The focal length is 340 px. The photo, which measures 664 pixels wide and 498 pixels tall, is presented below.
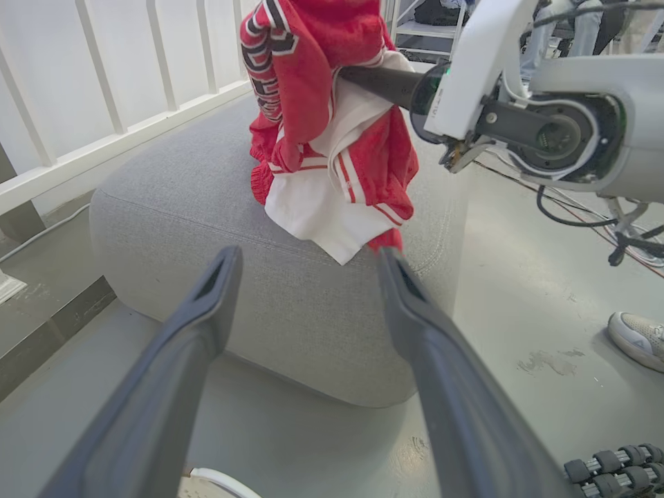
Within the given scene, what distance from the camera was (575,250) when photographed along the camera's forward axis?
95.8cm

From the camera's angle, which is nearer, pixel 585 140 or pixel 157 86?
pixel 585 140

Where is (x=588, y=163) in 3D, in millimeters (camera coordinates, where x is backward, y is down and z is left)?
(-185, -45, -135)

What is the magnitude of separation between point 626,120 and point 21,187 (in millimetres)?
828

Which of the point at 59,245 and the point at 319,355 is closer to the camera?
the point at 319,355

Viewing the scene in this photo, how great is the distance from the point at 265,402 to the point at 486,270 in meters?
0.609

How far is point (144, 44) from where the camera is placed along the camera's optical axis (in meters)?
0.857

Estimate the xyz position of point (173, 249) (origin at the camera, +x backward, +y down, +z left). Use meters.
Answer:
(-0.425, 0.000, 0.207)

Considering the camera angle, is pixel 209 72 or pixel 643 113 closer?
pixel 643 113

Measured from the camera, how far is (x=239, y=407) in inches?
21.56

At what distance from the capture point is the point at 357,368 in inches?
16.72

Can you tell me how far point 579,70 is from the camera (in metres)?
0.180

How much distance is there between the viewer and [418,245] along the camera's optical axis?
394 millimetres

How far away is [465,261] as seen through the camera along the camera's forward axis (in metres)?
0.876

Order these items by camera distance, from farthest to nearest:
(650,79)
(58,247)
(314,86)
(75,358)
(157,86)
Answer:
(157,86), (58,247), (75,358), (314,86), (650,79)

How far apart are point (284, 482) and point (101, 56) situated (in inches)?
34.08

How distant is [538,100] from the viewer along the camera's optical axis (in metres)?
0.192

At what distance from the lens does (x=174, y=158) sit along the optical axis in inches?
19.23

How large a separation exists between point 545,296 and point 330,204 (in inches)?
27.72

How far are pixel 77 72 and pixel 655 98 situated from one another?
3.556ft

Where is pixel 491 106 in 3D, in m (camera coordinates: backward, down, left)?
(-0.187, -0.077, -0.086)

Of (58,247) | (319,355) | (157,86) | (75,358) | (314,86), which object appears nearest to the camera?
(314,86)

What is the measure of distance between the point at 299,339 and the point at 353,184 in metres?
0.233
